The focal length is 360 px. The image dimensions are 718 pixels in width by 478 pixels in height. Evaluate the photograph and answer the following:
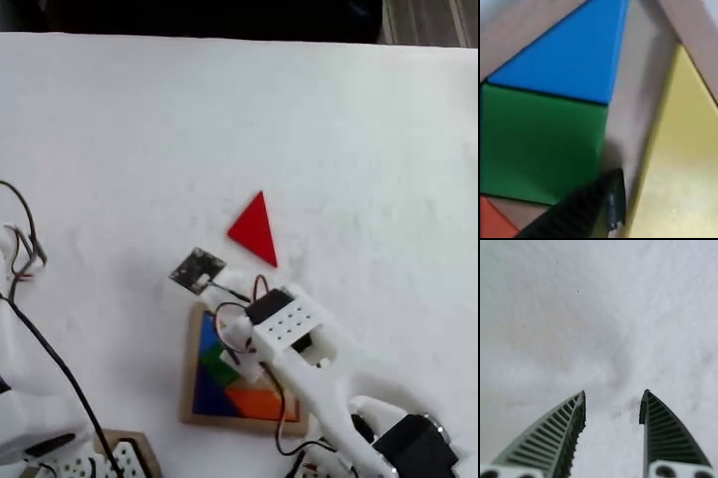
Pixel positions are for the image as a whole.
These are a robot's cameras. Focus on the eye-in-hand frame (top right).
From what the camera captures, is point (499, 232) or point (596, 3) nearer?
point (596, 3)

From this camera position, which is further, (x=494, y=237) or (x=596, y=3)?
(x=494, y=237)

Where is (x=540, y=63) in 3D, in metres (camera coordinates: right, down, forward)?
(-0.016, -0.015, 0.103)

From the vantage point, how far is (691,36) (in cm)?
9.5

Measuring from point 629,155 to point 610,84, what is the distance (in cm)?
2.6

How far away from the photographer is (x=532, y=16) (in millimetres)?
98

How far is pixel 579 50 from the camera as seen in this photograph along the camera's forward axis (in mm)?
100

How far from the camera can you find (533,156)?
0.371 ft

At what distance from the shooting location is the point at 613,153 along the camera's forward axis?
11.6cm

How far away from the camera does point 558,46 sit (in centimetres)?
10.1

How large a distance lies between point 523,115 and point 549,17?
0.029 meters

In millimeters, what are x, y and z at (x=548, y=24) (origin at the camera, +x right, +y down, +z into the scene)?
(-13, -25, 98)

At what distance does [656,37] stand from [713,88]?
0.021 meters

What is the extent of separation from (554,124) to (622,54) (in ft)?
0.094

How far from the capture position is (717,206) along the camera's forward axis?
11.4 centimetres

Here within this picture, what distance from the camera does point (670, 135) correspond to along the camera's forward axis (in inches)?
4.20
